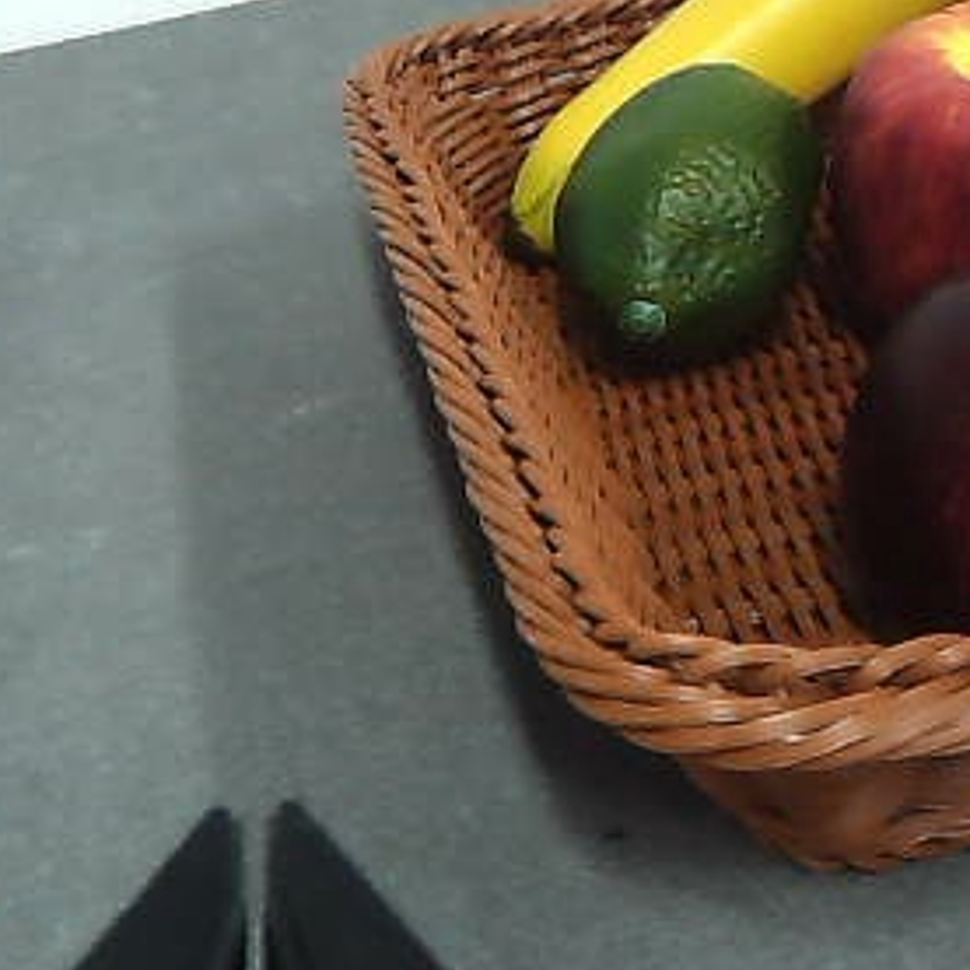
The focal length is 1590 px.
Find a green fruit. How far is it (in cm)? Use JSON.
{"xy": [688, 204], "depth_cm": 34.1}
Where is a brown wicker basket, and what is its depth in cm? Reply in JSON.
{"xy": [656, 506], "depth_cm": 33.0}
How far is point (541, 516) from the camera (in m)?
0.251
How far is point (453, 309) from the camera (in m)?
0.306
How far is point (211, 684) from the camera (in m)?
0.323
